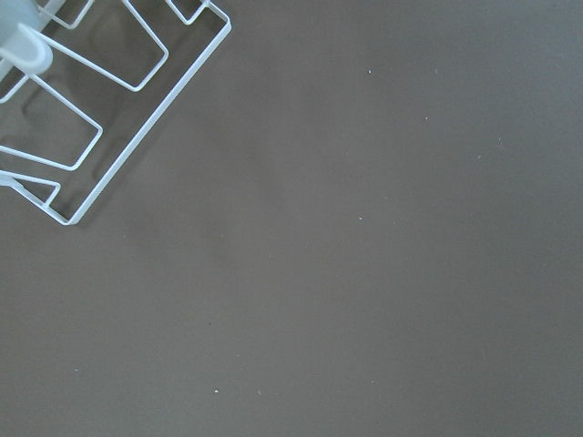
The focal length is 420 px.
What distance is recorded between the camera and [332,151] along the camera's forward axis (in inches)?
14.87

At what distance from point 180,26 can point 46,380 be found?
331 millimetres

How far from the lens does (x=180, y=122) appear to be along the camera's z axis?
0.37 meters

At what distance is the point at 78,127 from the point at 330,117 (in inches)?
8.62

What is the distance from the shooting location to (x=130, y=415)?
0.37 metres

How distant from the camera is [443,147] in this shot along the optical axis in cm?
38.2

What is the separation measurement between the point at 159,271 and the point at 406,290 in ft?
0.72

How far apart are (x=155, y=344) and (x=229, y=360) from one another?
0.218ft

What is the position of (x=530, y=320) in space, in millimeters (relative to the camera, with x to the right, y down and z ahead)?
(220, 91, 389)

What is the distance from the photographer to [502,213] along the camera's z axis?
386 mm

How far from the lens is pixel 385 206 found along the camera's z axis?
0.38m

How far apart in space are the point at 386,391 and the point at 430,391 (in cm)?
4.0

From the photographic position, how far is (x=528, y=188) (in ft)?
1.27

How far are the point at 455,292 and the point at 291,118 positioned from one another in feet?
0.71

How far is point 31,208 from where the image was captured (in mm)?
366

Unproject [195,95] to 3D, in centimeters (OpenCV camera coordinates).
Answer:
(-8.4, -11.0, 37.1)

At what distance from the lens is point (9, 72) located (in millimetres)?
360

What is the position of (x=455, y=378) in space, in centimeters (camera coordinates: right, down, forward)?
(14.9, 14.4, 38.7)
